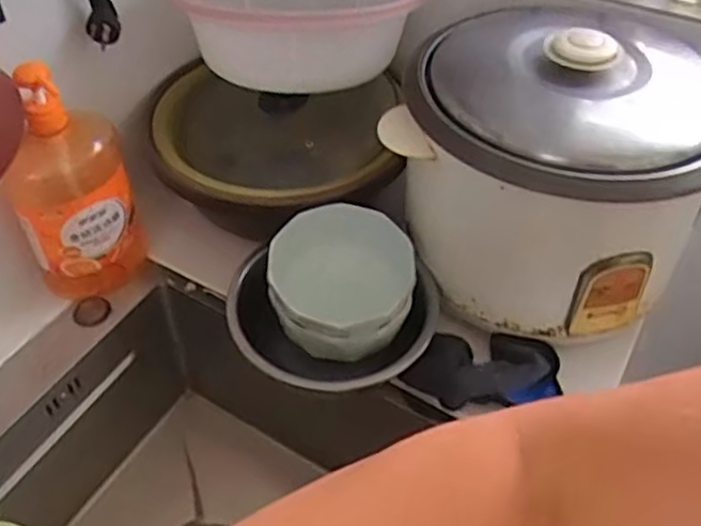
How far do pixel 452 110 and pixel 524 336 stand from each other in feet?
0.791

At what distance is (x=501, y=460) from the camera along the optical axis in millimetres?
290

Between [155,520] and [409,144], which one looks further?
[155,520]

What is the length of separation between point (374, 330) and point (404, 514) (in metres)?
0.384

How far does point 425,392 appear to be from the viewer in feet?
2.293

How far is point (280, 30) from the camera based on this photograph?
0.676m

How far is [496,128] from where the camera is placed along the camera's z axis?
59.7 cm

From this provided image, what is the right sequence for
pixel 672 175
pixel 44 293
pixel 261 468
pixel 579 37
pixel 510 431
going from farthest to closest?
pixel 261 468, pixel 44 293, pixel 579 37, pixel 672 175, pixel 510 431

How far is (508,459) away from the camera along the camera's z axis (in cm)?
28.9

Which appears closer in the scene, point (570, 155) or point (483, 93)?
point (570, 155)

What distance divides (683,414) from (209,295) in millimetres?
611

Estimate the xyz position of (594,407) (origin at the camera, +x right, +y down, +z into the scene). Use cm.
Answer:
(9.6, 5.6, 28.8)

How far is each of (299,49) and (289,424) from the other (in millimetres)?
475

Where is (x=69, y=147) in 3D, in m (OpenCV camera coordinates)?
(-0.278, -0.115, 0.683)

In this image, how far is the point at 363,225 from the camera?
0.715m

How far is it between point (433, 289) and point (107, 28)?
0.418 m

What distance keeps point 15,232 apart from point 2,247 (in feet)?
0.069

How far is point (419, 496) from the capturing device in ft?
0.938

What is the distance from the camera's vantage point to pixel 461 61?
0.662 metres

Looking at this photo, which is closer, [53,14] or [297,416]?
[53,14]

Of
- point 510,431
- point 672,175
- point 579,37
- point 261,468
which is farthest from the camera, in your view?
point 261,468

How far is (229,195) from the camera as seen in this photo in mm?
725

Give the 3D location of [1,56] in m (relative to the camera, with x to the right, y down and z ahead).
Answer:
(-0.330, -0.195, 0.644)
